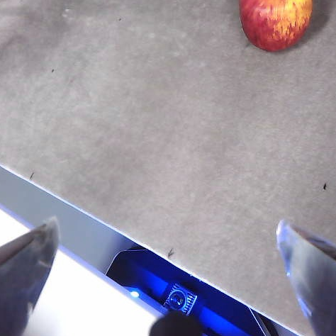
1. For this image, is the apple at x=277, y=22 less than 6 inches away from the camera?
Nope.
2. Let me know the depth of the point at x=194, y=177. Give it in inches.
13.7 inches.
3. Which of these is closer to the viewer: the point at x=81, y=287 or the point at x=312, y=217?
The point at x=312, y=217.
